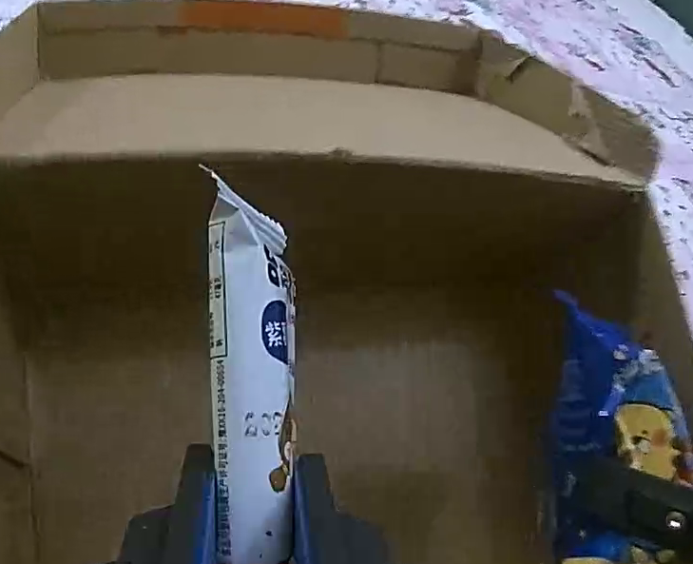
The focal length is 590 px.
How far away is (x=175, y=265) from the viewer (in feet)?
0.779

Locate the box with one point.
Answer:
[439, 109]

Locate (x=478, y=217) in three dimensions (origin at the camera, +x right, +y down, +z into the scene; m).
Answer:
(0.057, -0.028, 0.245)

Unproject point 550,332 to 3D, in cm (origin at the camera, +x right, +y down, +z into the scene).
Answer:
(11.2, 2.6, 30.6)

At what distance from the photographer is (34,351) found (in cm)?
22.6

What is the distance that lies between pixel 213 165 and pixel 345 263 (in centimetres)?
10.0

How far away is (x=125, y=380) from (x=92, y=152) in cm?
11.2

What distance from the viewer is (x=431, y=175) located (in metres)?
0.209

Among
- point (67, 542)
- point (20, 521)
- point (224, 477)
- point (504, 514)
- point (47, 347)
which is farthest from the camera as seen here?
point (504, 514)

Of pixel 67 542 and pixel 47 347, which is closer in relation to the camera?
pixel 67 542

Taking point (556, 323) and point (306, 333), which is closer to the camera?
point (306, 333)

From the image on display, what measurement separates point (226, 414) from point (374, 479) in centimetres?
16.4

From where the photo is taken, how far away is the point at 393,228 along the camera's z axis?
0.243 metres

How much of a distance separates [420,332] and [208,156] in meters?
0.154

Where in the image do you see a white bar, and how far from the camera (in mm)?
(253, 378), 108 mm

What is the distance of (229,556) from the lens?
0.099 m

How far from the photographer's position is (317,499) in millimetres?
98

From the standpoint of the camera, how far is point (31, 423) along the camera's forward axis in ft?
0.706

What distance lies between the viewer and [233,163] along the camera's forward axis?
18.1 centimetres
